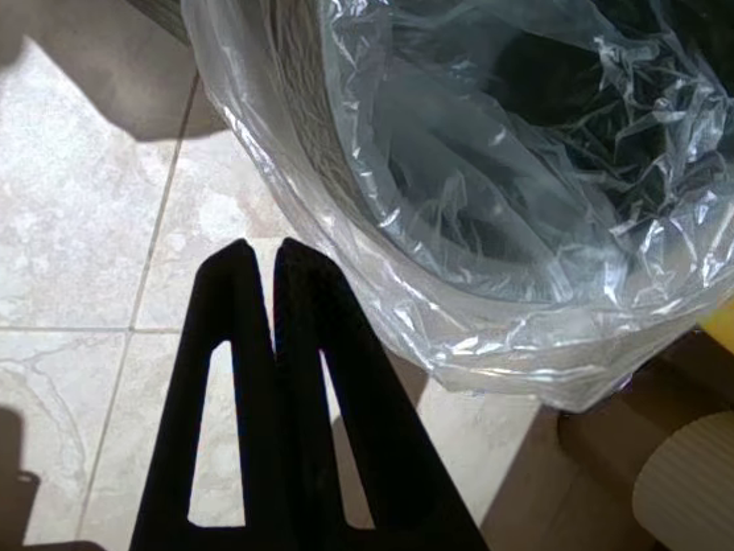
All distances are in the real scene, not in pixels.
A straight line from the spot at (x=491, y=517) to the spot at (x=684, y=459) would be 21.4 cm long.
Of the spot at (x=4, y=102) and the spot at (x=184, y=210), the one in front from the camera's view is the spot at (x=4, y=102).
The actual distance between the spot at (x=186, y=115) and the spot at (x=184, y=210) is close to 6.5 cm.
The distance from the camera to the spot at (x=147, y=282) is 56.7 cm.
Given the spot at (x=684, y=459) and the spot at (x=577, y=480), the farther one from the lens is the spot at (x=577, y=480).
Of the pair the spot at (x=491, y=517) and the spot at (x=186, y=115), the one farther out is the spot at (x=491, y=517).
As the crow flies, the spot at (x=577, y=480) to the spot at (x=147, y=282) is 64.3 cm.
